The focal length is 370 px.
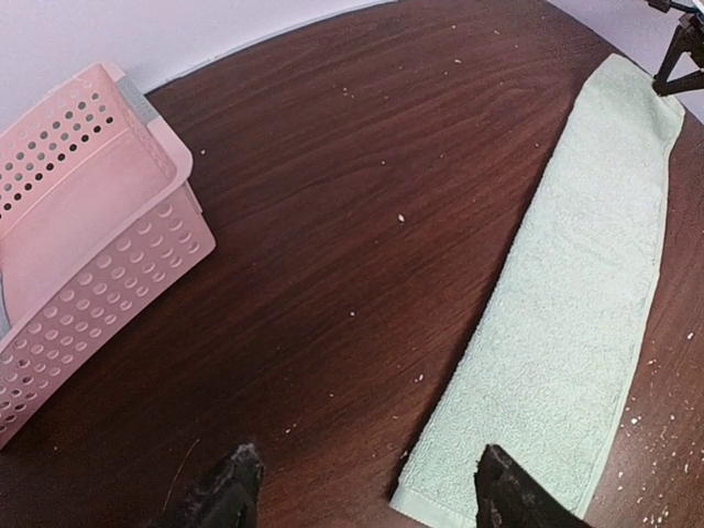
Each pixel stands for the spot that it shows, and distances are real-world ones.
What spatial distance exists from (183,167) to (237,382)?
0.426 ft

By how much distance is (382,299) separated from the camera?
238 millimetres

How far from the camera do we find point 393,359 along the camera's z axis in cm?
22.2

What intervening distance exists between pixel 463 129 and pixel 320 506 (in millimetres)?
312

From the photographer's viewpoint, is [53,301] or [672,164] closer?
[53,301]

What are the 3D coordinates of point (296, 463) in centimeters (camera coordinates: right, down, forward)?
(-3.8, 11.0, 19.5)

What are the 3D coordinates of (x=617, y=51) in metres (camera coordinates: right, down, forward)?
(0.402, -0.352, 0.411)

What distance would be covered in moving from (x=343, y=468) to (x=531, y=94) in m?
0.387

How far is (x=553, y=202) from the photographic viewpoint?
0.876 feet

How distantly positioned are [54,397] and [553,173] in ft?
1.439

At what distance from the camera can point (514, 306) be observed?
0.232 m

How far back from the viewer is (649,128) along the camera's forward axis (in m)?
0.321

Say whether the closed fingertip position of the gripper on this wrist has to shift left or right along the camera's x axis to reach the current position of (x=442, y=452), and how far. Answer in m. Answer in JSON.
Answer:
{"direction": "right", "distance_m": 0.046}

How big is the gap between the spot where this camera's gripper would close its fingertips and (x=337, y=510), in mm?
125

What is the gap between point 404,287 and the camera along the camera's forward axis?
0.242 meters

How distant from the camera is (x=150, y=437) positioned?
195mm

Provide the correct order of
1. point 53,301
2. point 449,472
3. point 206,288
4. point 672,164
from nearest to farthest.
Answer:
1. point 53,301
2. point 449,472
3. point 206,288
4. point 672,164

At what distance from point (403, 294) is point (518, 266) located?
85mm

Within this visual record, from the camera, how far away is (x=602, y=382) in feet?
0.689

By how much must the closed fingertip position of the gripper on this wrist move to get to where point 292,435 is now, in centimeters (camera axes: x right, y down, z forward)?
(-4.2, 4.1, 10.9)

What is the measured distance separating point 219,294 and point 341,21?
0.365 m

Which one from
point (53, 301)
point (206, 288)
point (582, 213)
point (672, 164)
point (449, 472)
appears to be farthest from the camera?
point (672, 164)

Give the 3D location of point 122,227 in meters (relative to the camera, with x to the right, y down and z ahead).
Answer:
(-0.121, -0.024, 0.161)

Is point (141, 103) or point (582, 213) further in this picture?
point (582, 213)

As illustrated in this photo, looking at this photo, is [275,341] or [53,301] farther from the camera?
[275,341]

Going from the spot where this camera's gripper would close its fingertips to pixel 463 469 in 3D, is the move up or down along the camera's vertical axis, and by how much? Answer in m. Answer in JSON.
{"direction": "down", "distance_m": 0.060}

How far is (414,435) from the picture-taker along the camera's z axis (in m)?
0.204
